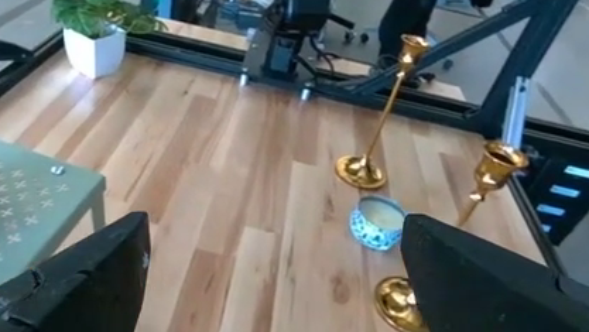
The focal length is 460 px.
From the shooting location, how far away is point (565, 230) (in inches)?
36.07

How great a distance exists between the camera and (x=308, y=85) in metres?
0.779

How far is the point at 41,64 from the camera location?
66.9 cm

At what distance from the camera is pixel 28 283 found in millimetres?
67

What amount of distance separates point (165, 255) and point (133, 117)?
255mm

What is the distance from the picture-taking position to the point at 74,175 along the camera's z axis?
0.940ft

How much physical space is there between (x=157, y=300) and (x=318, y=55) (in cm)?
59.9

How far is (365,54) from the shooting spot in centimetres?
334.3

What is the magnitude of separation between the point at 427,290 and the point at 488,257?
18mm

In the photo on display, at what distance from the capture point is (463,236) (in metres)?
0.097

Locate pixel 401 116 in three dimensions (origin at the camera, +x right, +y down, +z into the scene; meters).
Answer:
(0.182, -0.086, 0.819)

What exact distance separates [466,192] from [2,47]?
0.694 metres

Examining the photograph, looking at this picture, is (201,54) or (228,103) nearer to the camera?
(228,103)

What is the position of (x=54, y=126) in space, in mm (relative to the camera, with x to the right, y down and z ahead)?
(-314, -52, 562)

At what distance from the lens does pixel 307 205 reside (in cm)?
56.3

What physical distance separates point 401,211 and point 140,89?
16.62 inches

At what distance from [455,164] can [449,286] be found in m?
0.670

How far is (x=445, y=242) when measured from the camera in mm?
93

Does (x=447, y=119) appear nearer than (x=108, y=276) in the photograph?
No

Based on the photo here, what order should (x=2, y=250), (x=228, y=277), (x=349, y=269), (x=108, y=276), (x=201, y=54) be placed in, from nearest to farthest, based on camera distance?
(x=108, y=276), (x=2, y=250), (x=228, y=277), (x=349, y=269), (x=201, y=54)

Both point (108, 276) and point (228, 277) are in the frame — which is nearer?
point (108, 276)

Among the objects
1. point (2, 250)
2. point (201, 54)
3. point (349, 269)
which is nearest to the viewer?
point (2, 250)

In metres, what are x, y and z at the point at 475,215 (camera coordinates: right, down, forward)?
(0.234, 0.065, 0.633)
